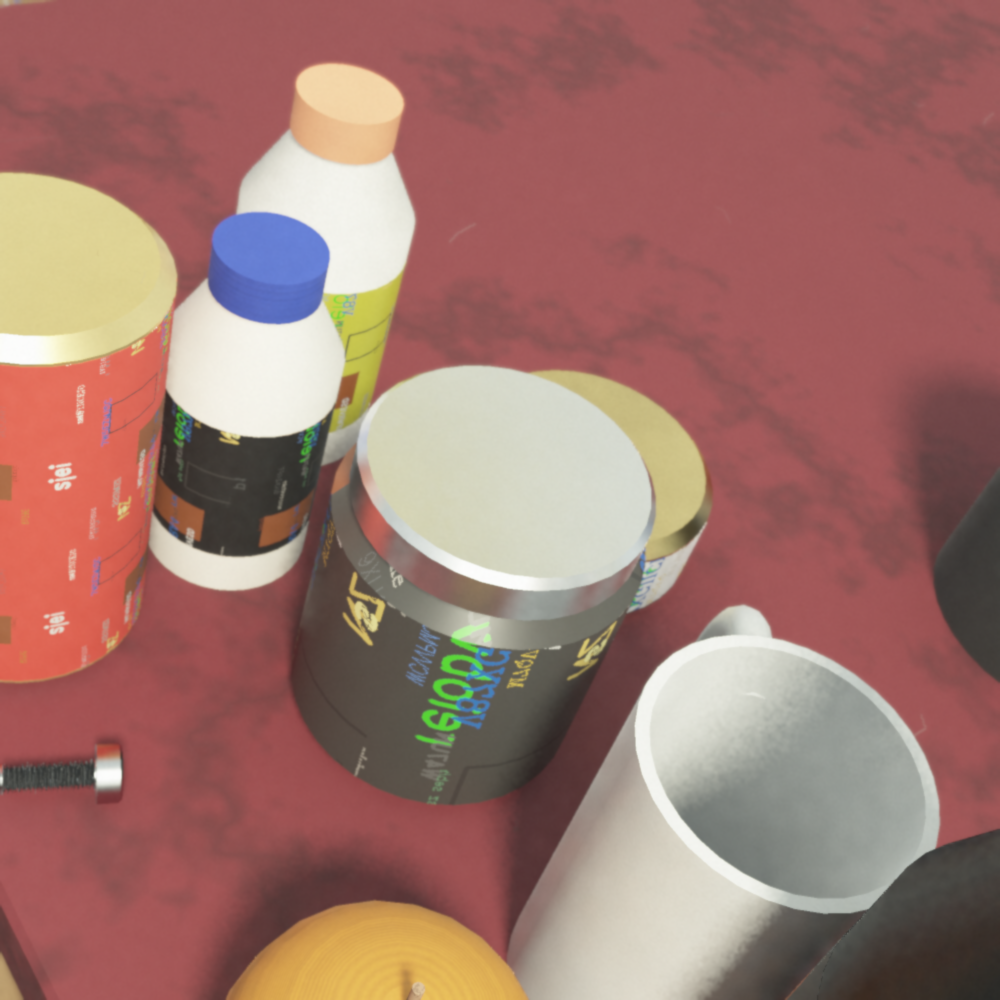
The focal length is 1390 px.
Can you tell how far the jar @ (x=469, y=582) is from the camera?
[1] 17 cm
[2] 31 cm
[2]
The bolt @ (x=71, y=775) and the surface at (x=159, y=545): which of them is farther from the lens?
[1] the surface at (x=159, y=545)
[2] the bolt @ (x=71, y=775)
[1]
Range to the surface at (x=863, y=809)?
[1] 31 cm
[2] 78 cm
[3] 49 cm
[1]
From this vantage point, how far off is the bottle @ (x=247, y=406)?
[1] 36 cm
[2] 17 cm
[1]
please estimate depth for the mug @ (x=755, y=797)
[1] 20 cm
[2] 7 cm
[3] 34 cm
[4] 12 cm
[3]
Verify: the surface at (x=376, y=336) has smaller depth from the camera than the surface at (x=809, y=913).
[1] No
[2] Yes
[1]
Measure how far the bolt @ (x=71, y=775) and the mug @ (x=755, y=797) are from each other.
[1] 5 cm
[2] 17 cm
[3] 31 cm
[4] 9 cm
[2]
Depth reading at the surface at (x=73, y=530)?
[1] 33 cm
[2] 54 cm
[1]
